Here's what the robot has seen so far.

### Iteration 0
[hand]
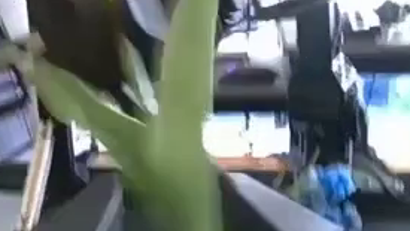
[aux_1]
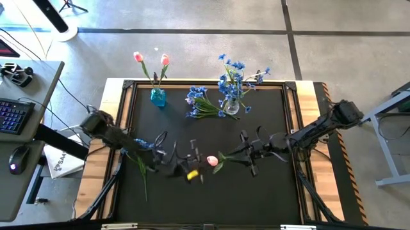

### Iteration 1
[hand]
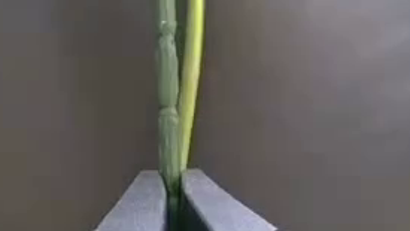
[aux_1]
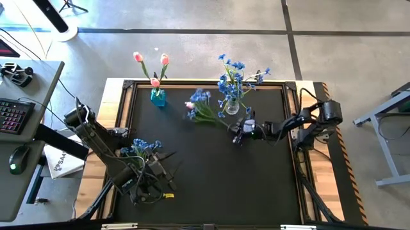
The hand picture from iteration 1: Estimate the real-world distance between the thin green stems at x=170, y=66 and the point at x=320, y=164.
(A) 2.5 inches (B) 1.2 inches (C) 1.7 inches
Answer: (C) 1.7 inches
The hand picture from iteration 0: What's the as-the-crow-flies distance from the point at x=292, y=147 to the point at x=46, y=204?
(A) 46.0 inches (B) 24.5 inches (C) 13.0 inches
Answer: (C) 13.0 inches
